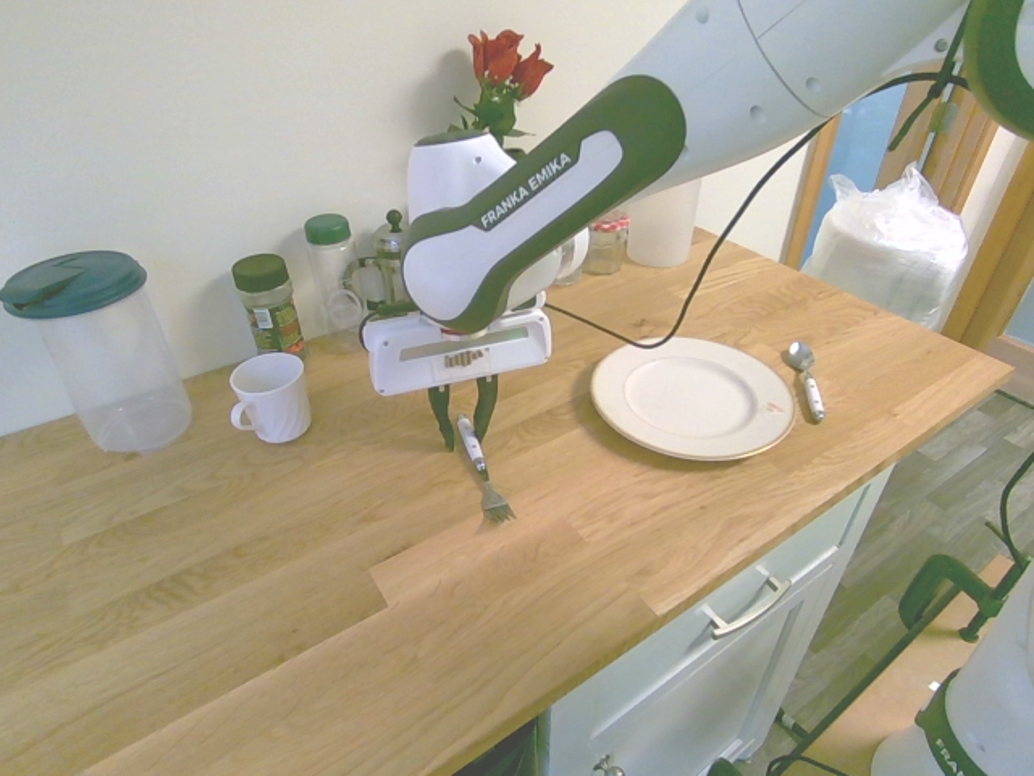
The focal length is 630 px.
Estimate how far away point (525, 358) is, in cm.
70.6
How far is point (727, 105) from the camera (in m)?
0.363
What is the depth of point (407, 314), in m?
0.642
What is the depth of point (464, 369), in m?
0.685
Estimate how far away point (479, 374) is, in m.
0.695
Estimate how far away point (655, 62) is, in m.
0.369
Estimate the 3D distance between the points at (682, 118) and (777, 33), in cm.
6.2
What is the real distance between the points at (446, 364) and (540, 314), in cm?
11.3
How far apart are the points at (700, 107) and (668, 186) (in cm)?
5.3
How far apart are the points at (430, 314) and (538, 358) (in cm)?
23.3
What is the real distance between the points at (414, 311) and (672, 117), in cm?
34.8
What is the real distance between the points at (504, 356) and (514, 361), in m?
0.014
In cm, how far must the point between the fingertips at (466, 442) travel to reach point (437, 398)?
8.5
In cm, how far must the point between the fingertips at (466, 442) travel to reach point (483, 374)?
10.5
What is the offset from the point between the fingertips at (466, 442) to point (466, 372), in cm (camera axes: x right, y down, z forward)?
0.6, -8.2, -7.3
